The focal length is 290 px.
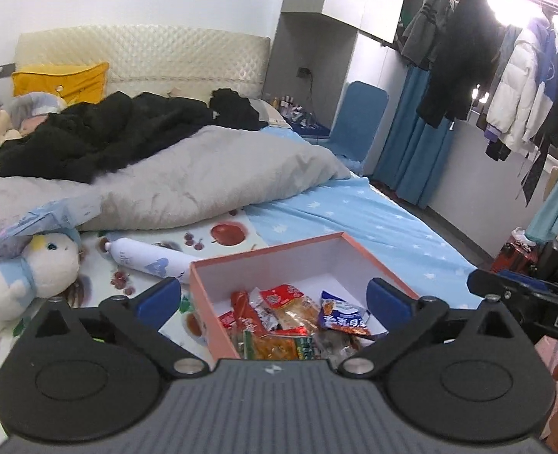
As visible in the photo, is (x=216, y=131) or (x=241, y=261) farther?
(x=216, y=131)

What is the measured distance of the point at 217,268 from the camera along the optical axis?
474 mm

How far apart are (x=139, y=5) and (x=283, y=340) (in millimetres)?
1997

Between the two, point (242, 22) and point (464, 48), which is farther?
point (242, 22)

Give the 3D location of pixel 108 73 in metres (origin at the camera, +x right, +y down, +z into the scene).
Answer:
(-1.062, -0.941, 1.368)

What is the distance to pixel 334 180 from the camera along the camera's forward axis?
106.4cm

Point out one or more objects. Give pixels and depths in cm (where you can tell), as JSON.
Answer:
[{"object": "stuffed toy", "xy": [29, 272]}, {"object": "white bottle", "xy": [148, 260], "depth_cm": 51.2}, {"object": "open pink box", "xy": [214, 310]}, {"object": "grey duvet", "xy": [198, 172], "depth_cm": 76.0}, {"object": "bed", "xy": [371, 218], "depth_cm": 92.3}]

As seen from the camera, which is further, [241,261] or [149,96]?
[149,96]

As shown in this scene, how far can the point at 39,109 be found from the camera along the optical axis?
0.911m

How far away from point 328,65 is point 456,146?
4.084ft

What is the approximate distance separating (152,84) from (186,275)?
158.7 cm

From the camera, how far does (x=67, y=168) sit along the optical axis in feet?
1.931

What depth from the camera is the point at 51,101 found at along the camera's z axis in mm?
959

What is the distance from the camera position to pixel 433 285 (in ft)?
2.233

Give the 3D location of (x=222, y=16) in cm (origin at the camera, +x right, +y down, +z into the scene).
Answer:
(-38.7, -144.7, 157.4)

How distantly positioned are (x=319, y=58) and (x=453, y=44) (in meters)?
1.155

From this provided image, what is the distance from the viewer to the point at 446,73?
1.133 m

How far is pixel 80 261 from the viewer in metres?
0.506
